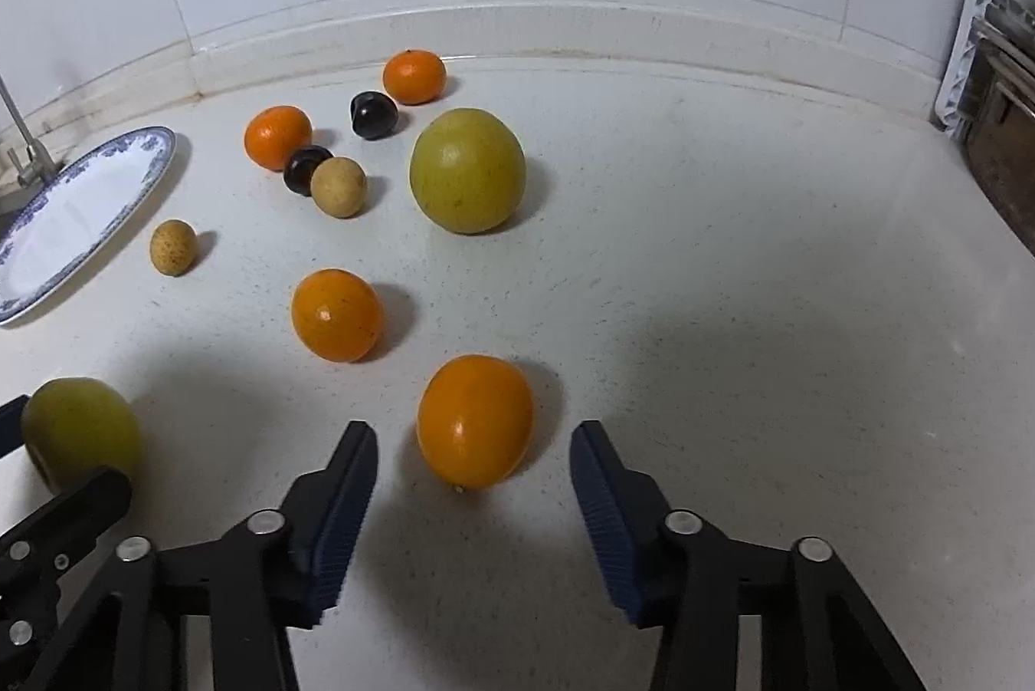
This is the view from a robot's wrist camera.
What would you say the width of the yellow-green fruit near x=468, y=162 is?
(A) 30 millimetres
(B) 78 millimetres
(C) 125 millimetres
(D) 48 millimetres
D

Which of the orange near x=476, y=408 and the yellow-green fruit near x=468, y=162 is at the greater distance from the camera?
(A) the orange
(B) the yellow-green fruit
B

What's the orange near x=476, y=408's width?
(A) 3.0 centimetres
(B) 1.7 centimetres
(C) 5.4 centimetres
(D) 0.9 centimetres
A

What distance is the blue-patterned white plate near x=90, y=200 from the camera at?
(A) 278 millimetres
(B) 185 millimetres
A

